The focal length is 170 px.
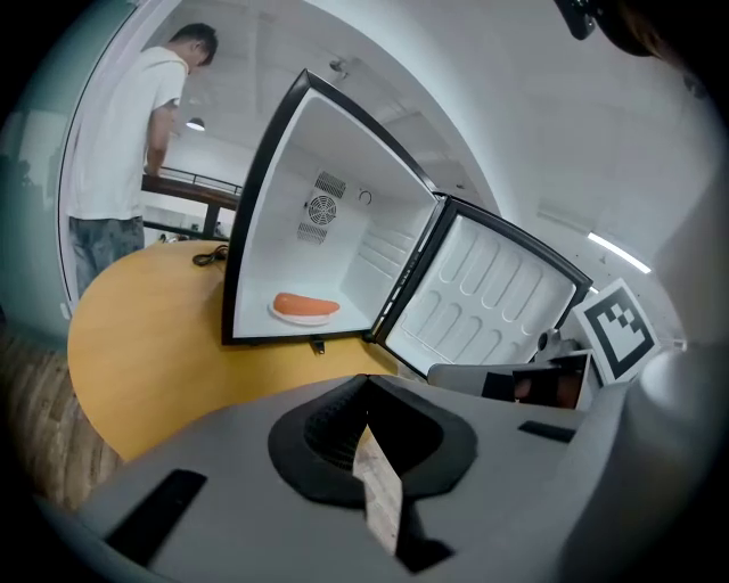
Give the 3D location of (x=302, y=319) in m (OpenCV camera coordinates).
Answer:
(-0.147, 0.068, 0.386)

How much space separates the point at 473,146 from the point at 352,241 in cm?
162.7

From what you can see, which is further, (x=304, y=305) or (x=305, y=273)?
(x=305, y=273)

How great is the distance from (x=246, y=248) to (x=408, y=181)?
13.79 inches

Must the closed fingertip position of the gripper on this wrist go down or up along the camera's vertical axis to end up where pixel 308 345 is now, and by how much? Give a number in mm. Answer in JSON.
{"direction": "down", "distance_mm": 84}

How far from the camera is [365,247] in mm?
562

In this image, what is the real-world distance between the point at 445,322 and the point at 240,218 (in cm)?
46.6

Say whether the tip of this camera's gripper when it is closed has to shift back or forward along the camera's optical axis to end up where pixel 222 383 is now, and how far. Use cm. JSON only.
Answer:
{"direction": "forward", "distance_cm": 11.1}

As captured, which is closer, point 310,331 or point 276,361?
point 276,361

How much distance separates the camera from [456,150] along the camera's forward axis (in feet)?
4.118

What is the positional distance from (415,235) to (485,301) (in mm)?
243

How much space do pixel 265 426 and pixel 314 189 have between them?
19.13 inches

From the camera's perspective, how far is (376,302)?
513mm

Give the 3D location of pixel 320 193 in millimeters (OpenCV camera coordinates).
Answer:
(-120, -263, 420)

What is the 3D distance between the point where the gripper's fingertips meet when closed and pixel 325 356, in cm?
32.8

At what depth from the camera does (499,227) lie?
31.9 centimetres

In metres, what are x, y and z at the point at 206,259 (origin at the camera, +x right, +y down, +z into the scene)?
(-0.565, -0.112, 0.481)

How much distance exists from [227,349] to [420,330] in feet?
1.494

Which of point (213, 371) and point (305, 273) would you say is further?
point (305, 273)

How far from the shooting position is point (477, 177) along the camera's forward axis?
1.482 m

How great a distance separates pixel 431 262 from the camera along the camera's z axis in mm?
407

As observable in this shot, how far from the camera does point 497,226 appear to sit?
32.2 centimetres

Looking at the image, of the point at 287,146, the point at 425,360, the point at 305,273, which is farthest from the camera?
the point at 305,273

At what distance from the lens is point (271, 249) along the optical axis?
422 mm

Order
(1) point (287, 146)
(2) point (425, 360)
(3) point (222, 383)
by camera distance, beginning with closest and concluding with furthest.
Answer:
(3) point (222, 383) → (1) point (287, 146) → (2) point (425, 360)

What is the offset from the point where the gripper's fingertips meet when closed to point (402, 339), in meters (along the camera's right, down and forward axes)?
(0.095, 0.082, 0.343)

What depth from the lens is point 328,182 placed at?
1.367 ft
